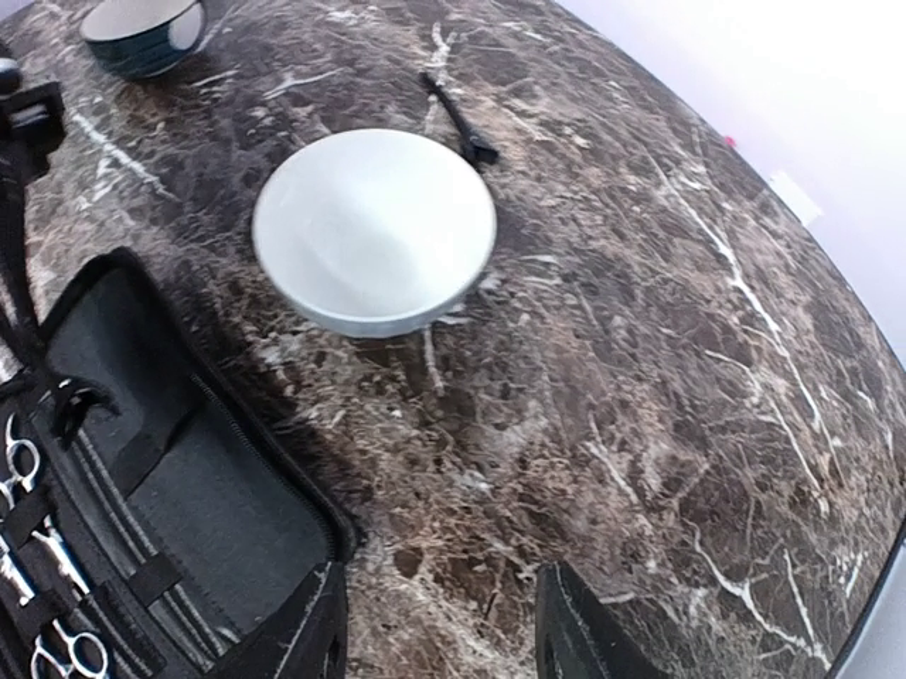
Operator: How far do the fingertips need to slide left or right to match up with the black case located at <208, 548>?
Robot: Left: 0.114 m.
Operator: What's the straight-line gap from fingertip to the bowl located at <375, 222>?
Robot: 0.223 m.
Operator: From the camera, how far is the black case located at <208, 548>?
Robot: 0.205 m.
